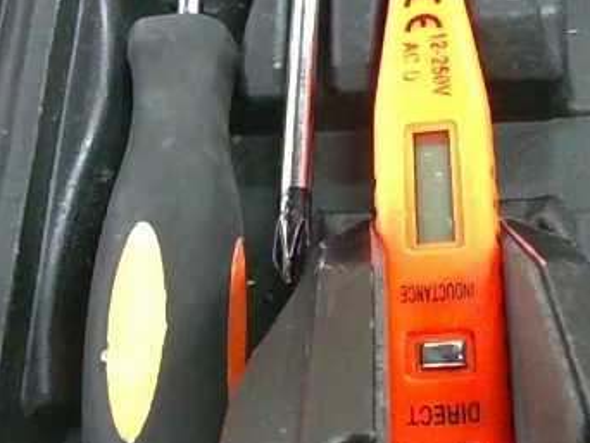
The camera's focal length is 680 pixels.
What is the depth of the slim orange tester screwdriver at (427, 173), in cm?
9.3
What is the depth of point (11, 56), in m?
0.108
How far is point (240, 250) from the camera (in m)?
0.107
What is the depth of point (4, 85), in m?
0.106
